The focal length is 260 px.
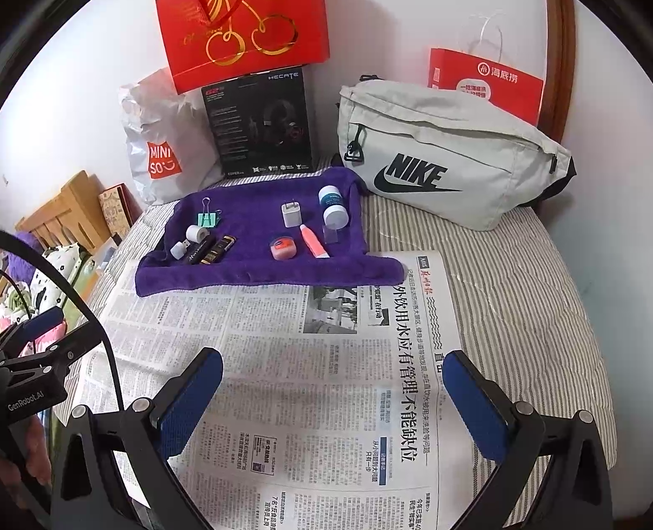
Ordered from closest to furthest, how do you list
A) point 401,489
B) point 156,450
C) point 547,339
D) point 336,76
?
point 156,450 < point 401,489 < point 547,339 < point 336,76

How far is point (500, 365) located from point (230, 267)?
1.128ft

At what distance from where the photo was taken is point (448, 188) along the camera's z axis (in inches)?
13.62

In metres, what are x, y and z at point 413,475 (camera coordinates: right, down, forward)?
(0.077, 0.188, 0.165)

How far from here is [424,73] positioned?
40.6 centimetres

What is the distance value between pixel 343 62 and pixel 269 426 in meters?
0.617

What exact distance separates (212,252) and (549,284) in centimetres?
52.5

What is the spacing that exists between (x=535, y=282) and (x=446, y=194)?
7.64 inches

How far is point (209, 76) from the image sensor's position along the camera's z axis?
36.5 cm

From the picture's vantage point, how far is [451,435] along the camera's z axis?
18.5 centimetres

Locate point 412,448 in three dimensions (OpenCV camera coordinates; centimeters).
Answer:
(7.8, 16.8, 18.4)

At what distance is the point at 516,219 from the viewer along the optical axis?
38.9 cm

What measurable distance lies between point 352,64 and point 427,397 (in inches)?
23.01

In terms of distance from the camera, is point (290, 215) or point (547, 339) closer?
point (547, 339)

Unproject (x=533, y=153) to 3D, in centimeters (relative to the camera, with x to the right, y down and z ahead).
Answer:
(29.4, -16.6, 25.6)

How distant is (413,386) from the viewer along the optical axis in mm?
223

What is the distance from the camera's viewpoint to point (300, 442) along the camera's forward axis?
19.8cm

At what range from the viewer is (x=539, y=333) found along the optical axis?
0.238m

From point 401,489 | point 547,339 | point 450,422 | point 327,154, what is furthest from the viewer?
point 327,154

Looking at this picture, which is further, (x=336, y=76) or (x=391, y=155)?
(x=336, y=76)

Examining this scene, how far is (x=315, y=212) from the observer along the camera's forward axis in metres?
0.420

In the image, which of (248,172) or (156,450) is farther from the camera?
(248,172)

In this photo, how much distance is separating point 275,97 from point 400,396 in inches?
20.03
